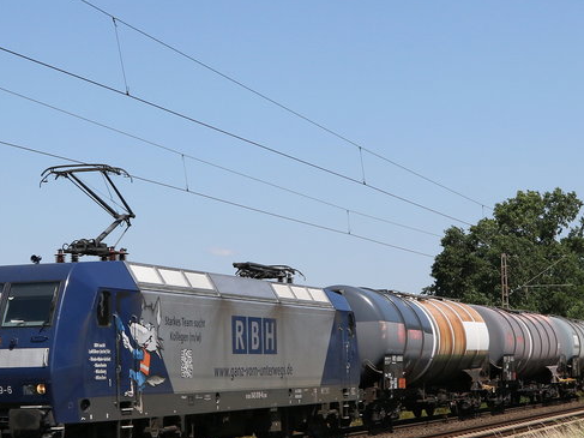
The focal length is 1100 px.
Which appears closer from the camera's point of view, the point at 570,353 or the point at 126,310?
the point at 126,310

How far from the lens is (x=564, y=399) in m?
46.4

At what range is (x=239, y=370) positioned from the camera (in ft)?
74.2

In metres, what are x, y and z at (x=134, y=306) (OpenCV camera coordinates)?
(-2.79, 1.56, 19.53)

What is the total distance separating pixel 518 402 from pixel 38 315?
28.6 metres

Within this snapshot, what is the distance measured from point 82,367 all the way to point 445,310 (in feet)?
56.7

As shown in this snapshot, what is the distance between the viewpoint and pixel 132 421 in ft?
65.6

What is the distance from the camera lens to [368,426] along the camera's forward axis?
30689 mm

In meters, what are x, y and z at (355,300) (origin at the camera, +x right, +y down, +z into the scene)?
(1.70, 2.18, 29.12)

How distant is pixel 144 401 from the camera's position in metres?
19.5

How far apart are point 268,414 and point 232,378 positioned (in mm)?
2744

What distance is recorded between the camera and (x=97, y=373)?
18308 millimetres

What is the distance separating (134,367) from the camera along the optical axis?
1929 cm

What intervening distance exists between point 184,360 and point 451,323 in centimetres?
1379

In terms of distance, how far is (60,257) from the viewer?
1951 cm

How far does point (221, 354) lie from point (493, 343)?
635 inches

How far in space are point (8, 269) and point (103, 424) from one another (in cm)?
322

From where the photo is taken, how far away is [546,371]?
42.9 metres

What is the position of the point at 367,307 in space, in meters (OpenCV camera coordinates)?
(2.01, 2.36, 28.92)
